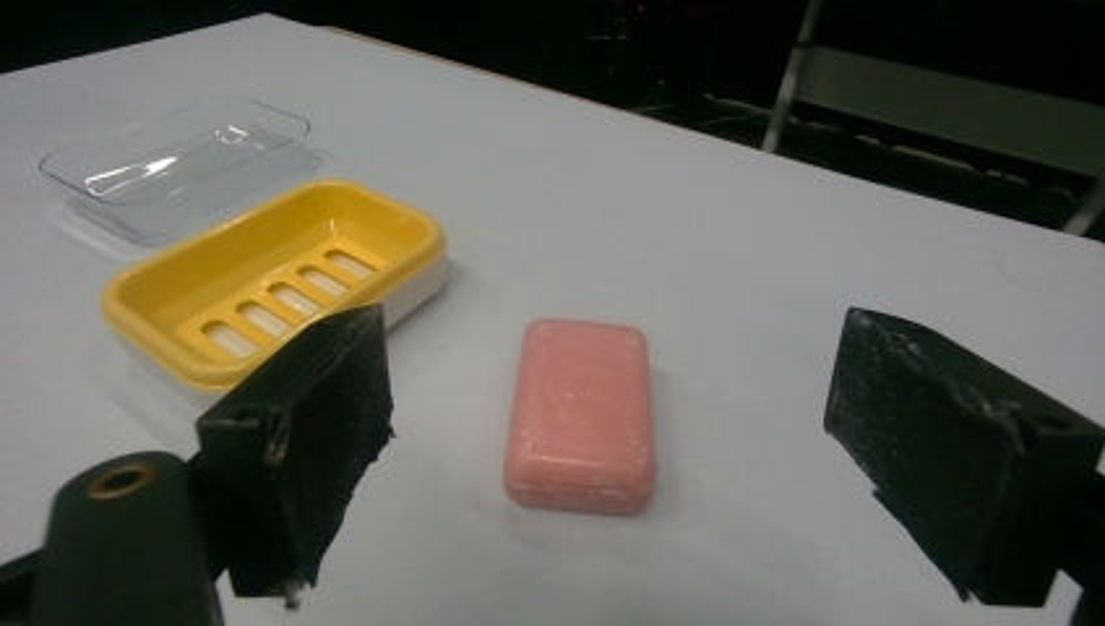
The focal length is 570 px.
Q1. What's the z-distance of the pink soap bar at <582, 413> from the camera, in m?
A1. 0.203 m

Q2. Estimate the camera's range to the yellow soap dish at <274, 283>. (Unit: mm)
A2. 275 mm

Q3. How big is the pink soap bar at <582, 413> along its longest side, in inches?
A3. 2.9 in

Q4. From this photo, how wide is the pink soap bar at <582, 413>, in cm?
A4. 5.2 cm

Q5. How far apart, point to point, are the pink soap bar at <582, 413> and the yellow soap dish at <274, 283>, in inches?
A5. 6.7 in

